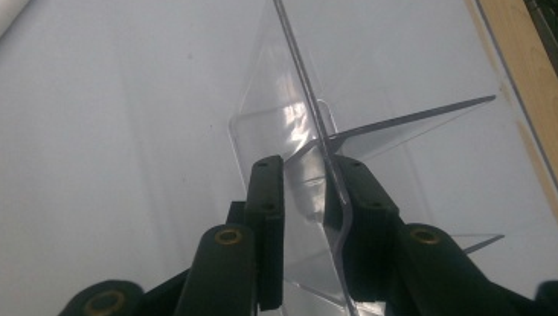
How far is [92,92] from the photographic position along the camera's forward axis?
6.15 inches

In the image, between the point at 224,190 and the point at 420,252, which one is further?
the point at 224,190

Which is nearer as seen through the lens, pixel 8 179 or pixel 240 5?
pixel 8 179

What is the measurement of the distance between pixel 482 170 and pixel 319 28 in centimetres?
14.1

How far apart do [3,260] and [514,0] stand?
16.24 inches

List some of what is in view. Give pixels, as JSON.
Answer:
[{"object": "box wall", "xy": [305, 93]}]

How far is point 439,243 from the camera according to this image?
2.72 inches

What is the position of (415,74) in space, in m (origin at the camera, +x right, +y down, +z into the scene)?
(0.090, -0.056, 0.223)

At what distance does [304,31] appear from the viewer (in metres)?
0.203

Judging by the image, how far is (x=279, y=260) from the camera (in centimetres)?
7.5

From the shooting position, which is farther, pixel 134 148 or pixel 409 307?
pixel 134 148

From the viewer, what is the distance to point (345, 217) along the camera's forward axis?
0.079m

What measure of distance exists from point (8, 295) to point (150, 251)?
2.17 inches

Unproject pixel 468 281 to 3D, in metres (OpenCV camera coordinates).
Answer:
(0.033, 0.022, 0.059)

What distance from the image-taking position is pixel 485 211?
0.699 ft

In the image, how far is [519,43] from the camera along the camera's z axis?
0.292 meters

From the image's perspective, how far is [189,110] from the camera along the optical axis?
169mm

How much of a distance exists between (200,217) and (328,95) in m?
0.102
